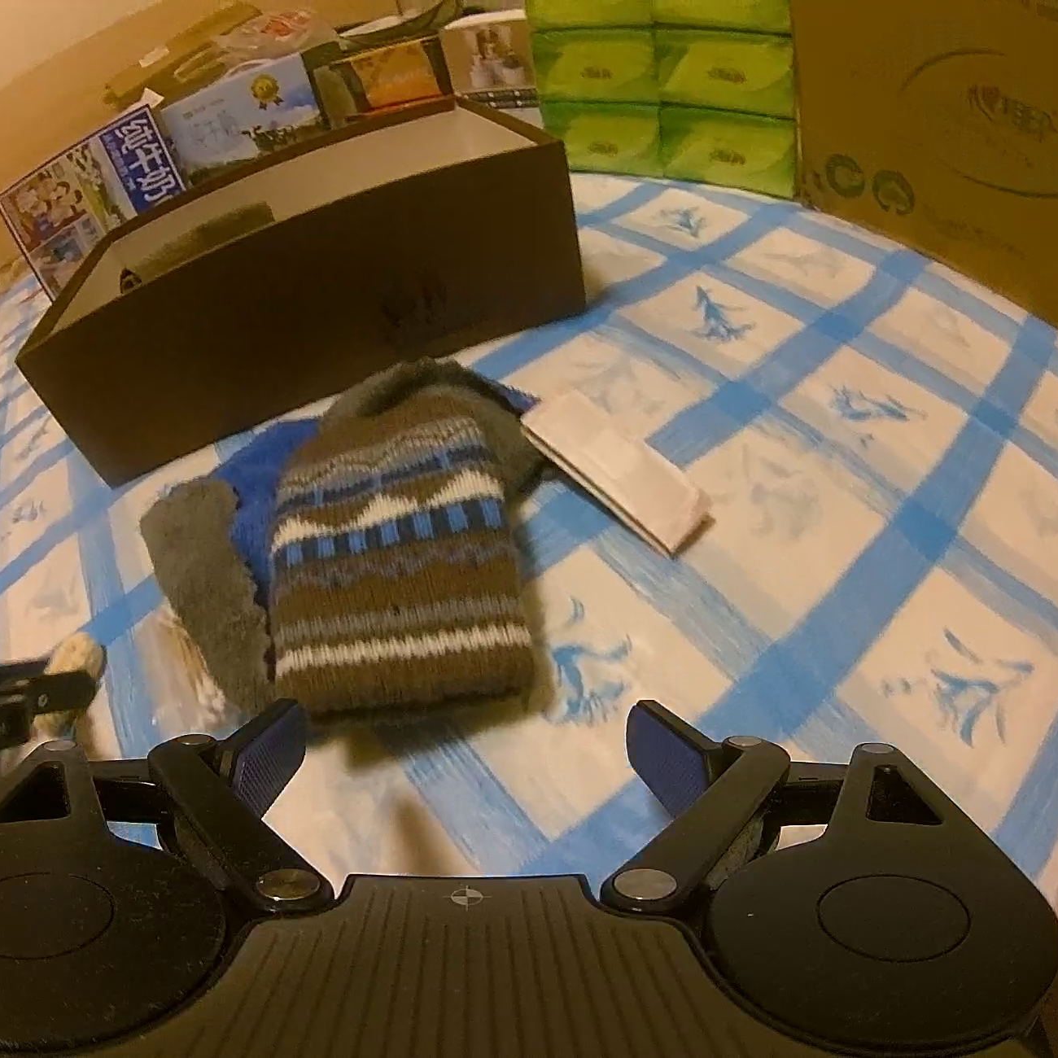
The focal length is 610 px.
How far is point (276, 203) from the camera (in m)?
0.456
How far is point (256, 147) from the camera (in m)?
0.724
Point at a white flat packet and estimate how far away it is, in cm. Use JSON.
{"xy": [614, 472], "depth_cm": 24.9}
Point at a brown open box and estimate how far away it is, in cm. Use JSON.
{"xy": [321, 300], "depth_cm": 31.1}
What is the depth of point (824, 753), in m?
0.176
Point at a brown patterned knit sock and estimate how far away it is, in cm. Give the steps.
Location: (399, 570)
Edge pixels: (272, 580), (511, 539)
Size in pixels = sqrt((511 - 272)^2 + (580 - 539)^2) = 242 px
Real size ≈ 8.7 cm
Depth = focal length * real size / size in pixels = 610 * 8.7 / 242 = 21.9 cm
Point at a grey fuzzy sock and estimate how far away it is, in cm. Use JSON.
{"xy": [207, 587], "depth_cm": 23.0}
